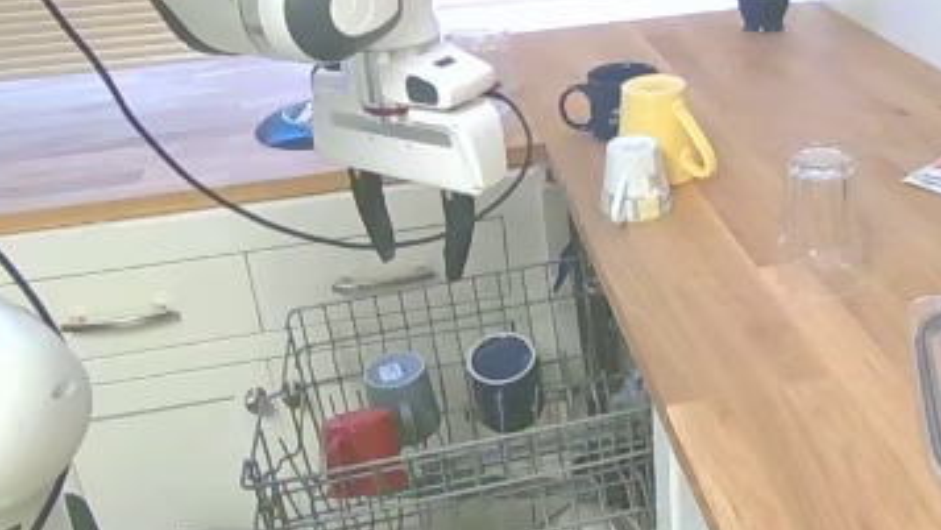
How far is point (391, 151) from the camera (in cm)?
89.8
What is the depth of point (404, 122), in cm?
88.0
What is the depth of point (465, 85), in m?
0.835
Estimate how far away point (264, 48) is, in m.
0.769
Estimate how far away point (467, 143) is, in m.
0.840
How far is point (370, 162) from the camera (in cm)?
91.7
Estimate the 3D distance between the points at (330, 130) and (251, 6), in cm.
20.2
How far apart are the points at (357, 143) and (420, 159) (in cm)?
7.4
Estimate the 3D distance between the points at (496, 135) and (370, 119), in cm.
12.2
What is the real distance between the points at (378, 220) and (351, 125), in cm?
9.7
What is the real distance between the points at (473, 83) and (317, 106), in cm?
17.4
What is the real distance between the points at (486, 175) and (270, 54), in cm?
19.5
